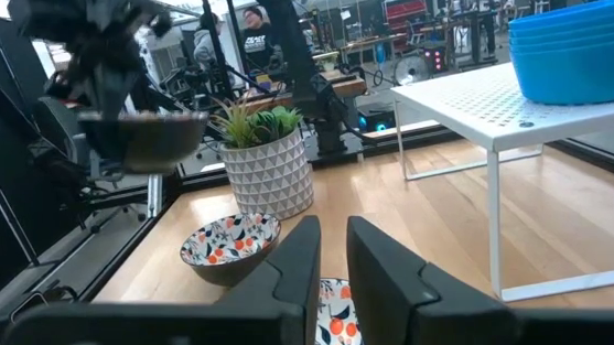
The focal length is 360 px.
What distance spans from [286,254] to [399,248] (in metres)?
0.03

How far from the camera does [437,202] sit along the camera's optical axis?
0.53 metres

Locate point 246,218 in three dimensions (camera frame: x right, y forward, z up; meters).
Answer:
(-0.082, 0.480, -0.063)

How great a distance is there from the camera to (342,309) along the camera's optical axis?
1.001 ft

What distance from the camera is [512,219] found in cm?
44.7

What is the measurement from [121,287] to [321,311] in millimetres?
313

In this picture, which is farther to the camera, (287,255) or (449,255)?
(449,255)

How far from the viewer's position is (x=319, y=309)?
304 mm

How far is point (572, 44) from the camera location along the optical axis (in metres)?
0.28

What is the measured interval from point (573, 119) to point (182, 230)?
21.80 inches

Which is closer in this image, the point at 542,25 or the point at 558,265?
the point at 542,25

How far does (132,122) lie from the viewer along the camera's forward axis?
1.058 ft

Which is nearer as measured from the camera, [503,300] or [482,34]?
[503,300]

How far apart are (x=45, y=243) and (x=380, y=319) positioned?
11.598 ft

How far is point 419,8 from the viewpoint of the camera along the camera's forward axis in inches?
137.06

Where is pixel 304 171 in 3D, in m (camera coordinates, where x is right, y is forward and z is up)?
(-0.004, 0.588, 0.002)

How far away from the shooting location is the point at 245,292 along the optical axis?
61mm

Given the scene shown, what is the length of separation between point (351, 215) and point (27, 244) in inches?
120.94

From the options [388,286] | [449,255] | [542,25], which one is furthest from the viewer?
[449,255]

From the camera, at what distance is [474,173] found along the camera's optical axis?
598mm

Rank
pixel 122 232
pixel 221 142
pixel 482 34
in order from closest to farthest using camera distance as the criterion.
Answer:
pixel 221 142 < pixel 122 232 < pixel 482 34

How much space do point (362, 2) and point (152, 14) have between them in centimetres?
352.5

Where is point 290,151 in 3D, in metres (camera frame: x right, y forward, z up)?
(-0.026, 0.552, 0.032)
